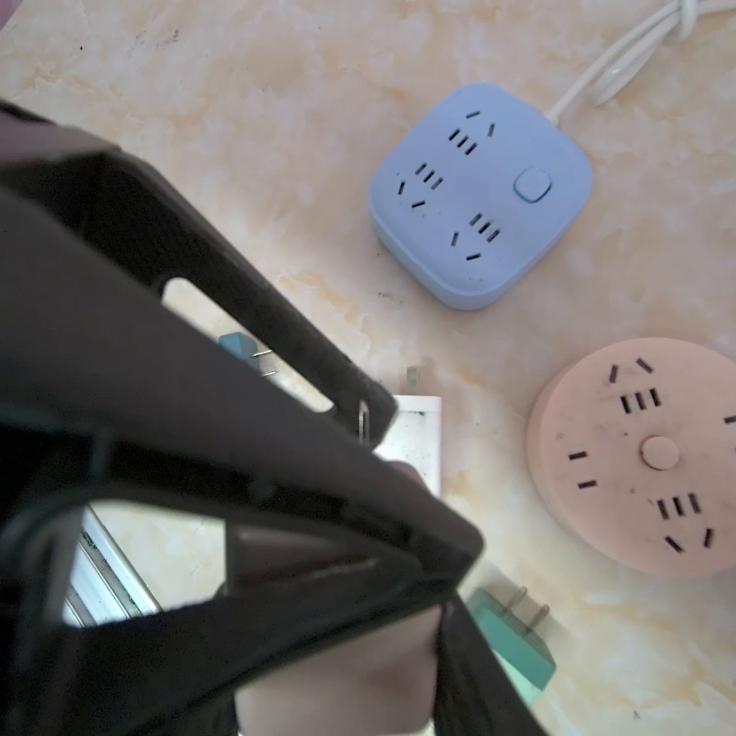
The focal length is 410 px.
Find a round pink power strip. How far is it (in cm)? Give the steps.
Pixel: (659, 443)
Endpoints: (595, 547), (732, 362)
Size in the image = √((732 - 595)² + (547 - 362)²) = 230 px
True size ≈ 10.0 cm
Depth = focal length × true size / size in the image = 410 × 10.0 / 230 = 17.8 cm
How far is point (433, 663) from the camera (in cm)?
7.6
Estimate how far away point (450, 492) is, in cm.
23.5
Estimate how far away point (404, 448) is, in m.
0.214
